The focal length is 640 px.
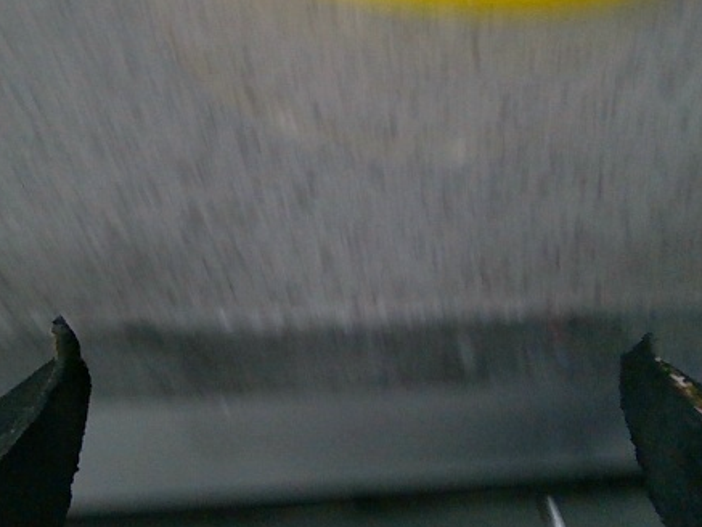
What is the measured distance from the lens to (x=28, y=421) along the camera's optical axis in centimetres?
7.7

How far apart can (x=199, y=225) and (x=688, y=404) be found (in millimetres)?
91

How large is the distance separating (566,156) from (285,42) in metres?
0.077

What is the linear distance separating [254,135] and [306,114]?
1.5 centimetres

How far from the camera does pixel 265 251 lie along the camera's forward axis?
0.131m

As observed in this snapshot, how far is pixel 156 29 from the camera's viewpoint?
0.530ft

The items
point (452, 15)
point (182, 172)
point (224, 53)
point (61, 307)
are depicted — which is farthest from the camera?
point (452, 15)

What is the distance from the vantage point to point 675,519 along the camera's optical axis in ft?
0.307

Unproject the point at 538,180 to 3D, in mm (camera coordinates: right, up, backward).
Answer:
(43, 19, -153)

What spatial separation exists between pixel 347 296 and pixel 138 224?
0.046m

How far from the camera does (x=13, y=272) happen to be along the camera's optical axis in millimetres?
119

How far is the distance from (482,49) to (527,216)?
5.6 cm

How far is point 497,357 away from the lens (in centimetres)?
12.9

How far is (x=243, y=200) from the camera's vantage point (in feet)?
0.449

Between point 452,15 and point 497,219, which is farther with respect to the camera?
point 452,15

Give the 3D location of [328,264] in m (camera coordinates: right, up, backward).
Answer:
(-0.005, 0.000, -0.132)

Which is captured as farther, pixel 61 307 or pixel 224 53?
pixel 224 53

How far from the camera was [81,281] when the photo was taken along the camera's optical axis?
121 millimetres

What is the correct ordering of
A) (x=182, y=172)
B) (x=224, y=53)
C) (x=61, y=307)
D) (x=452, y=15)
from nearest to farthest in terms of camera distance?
(x=61, y=307)
(x=182, y=172)
(x=224, y=53)
(x=452, y=15)

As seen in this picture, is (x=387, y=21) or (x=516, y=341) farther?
(x=387, y=21)

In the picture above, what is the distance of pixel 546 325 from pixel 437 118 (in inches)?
2.26

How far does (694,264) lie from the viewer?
147 mm

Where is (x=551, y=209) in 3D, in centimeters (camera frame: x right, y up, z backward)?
(4.5, 1.2, -14.9)
